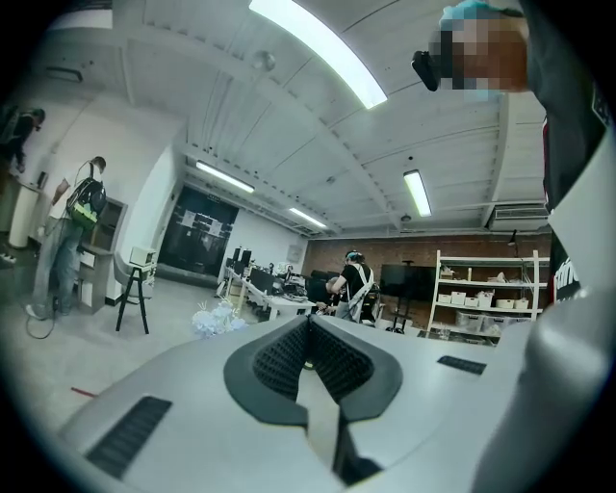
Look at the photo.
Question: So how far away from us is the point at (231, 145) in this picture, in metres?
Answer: 2.28 m

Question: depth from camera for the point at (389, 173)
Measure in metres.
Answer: 2.26 m

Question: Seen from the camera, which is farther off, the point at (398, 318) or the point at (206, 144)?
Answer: the point at (398, 318)

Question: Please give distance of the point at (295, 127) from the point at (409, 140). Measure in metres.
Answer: 1.61 m

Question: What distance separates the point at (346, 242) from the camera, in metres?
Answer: 5.39 m

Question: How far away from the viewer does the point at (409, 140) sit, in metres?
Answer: 1.49 m

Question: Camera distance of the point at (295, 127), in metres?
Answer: 1.79 m

